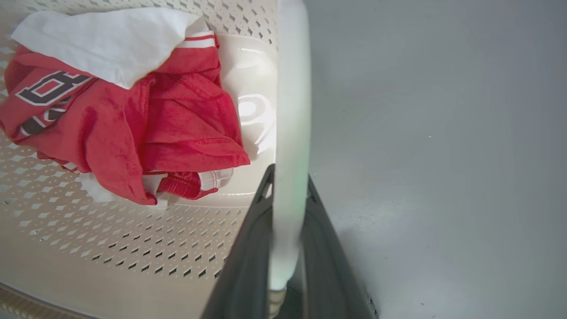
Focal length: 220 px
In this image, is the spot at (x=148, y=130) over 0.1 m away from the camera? Yep.
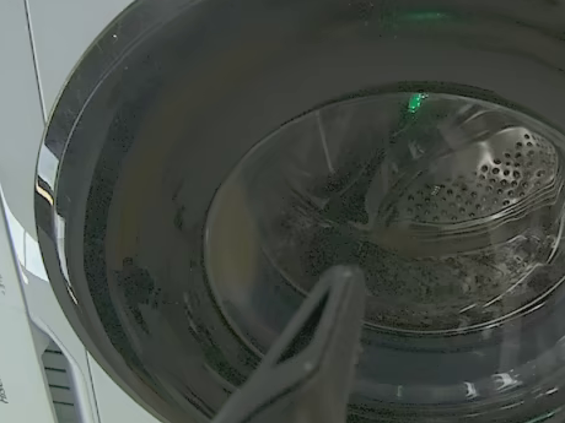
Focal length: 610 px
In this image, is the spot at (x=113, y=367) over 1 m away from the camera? Nope.
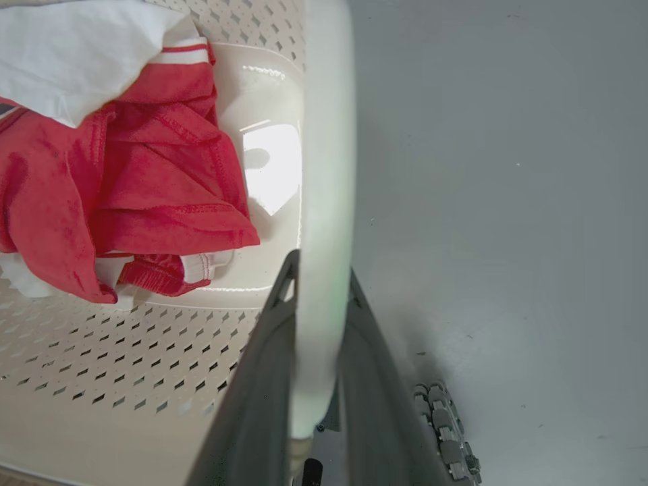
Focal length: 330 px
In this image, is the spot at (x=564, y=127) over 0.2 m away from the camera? Yep.
